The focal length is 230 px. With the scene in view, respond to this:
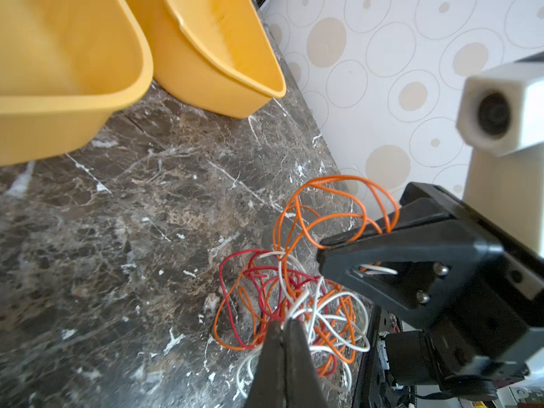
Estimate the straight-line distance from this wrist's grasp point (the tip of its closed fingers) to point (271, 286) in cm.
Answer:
12.3

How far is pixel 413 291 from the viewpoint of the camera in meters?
0.135

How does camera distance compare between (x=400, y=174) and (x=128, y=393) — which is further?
(x=400, y=174)

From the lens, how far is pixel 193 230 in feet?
0.625

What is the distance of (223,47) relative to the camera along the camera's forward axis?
0.334 m

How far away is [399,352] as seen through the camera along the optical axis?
31.3 centimetres

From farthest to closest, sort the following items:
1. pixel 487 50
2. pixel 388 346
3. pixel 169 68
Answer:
pixel 487 50 → pixel 388 346 → pixel 169 68

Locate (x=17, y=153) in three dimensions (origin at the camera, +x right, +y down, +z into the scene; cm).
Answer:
(-11.6, -2.2, 11.0)

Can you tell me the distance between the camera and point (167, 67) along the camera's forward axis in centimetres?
20.2

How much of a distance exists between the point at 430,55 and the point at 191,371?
0.650m

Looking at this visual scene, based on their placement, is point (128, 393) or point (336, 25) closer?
point (128, 393)

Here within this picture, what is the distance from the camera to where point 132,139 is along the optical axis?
7.16 inches

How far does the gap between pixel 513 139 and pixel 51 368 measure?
0.736 feet

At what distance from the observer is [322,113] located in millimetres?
616

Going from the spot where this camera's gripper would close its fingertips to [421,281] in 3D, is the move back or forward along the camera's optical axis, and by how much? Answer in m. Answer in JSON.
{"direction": "forward", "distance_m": 0.036}

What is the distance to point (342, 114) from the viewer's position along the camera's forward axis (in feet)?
1.941

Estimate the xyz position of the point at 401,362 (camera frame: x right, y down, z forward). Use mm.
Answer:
(181, 206, 307)

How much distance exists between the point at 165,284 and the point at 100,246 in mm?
44

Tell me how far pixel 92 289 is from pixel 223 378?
0.101m

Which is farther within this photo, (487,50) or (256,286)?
(487,50)

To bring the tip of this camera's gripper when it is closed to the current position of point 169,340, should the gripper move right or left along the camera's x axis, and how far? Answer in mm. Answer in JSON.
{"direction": "left", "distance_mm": 68}

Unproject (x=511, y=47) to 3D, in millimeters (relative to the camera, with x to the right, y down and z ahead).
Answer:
(459, -280, 411)

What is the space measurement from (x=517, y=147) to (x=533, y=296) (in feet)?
0.214

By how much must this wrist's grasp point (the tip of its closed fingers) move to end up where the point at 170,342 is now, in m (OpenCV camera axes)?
(-0.067, 0.031, 0.053)

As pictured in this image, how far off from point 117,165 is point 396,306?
0.203m

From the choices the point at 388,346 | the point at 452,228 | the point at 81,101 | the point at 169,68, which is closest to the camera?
the point at 81,101

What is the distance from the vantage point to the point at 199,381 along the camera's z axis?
5.96 inches
